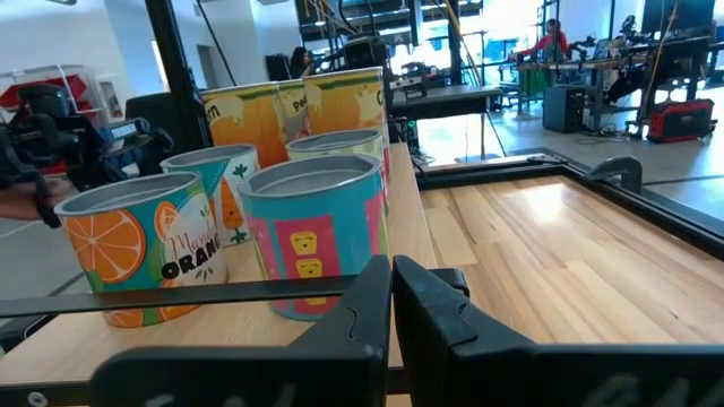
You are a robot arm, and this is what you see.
the point at [244, 54] camera depth: 5132 millimetres
closer to viewer the point at [108, 268] vs the point at [354, 299]: the point at [354, 299]
the point at [690, 321] rearward offset from the point at [303, 202]: 176 millimetres
straight-line distance the point at [244, 54] to the point at [359, 240]: 5645 millimetres
camera-to-point at [687, 179] distance: 2876 millimetres
Euclidean distance the point at [354, 299] to the point at [303, 202]: 79 millimetres
straight-line distance the point at [690, 321] to the point at [687, 179]: 3443 millimetres
